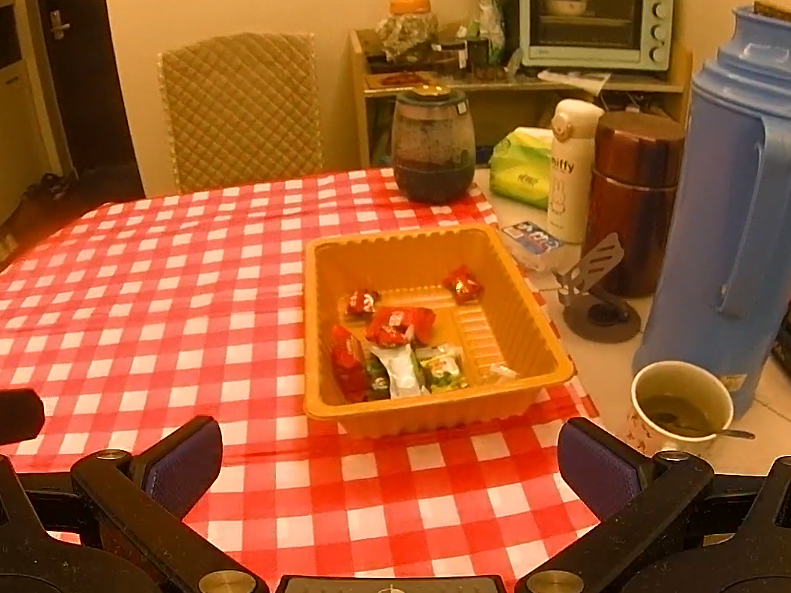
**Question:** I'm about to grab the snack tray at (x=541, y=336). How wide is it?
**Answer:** Approximately 8.5 inches.

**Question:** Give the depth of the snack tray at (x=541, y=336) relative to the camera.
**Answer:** Approximately 18.6 inches.

